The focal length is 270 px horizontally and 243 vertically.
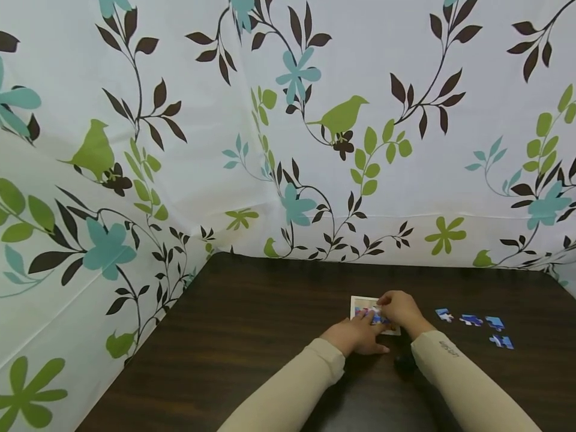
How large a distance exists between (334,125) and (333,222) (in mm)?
249

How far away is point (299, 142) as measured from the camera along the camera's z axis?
54.2 cm

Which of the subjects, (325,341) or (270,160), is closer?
(325,341)

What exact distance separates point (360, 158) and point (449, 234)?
1.079 feet

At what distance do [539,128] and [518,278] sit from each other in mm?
509

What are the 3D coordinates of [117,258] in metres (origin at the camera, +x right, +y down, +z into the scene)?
(-0.291, 0.081, 0.501)

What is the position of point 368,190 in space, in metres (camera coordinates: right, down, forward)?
(0.178, -0.062, 0.591)

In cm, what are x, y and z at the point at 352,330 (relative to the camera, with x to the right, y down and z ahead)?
(11.4, 22.3, 47.7)

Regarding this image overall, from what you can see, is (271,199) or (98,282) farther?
(271,199)

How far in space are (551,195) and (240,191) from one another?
0.703 m

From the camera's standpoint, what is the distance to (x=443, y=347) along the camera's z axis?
41.7 centimetres

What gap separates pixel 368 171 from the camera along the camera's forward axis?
1.853ft

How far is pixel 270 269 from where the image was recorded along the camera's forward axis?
850 millimetres

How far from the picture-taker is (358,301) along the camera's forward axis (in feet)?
2.219

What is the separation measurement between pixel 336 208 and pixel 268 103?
0.282 m

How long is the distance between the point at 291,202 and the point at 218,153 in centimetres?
19.2

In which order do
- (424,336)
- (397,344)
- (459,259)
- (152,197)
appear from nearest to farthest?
(424,336) < (152,197) < (397,344) < (459,259)

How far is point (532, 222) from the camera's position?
587mm

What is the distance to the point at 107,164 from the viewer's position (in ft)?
1.372

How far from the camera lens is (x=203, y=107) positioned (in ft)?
1.766

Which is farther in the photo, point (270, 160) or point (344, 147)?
point (270, 160)

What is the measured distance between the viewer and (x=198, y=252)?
0.807 meters

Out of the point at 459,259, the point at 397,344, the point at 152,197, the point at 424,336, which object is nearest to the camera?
the point at 424,336
